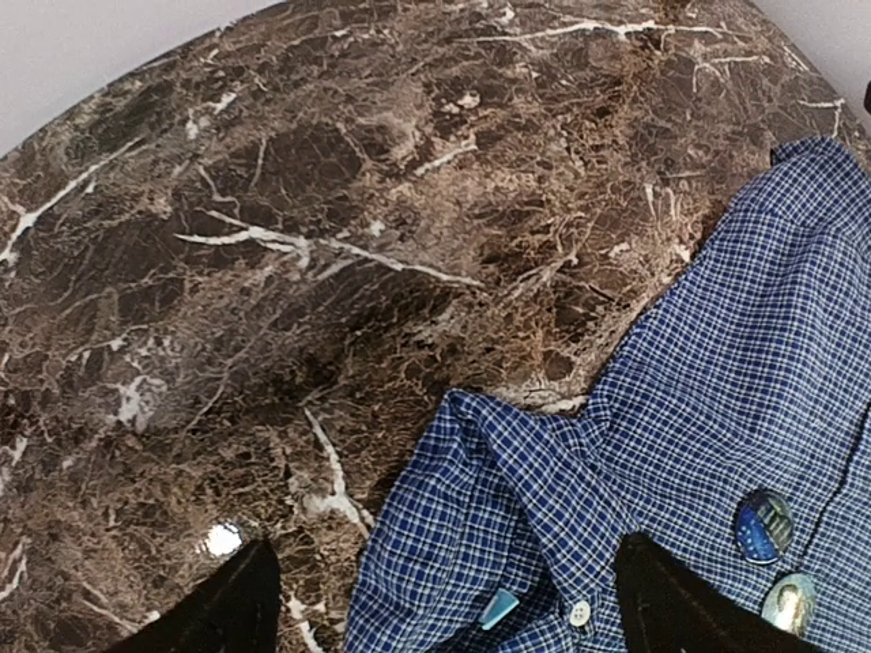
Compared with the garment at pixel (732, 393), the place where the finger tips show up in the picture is lower.
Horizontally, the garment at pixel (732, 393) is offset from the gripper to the right.
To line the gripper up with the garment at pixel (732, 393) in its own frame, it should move 160 millimeters to the right and 33 millimeters down.
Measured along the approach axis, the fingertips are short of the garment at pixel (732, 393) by 116 millimeters.
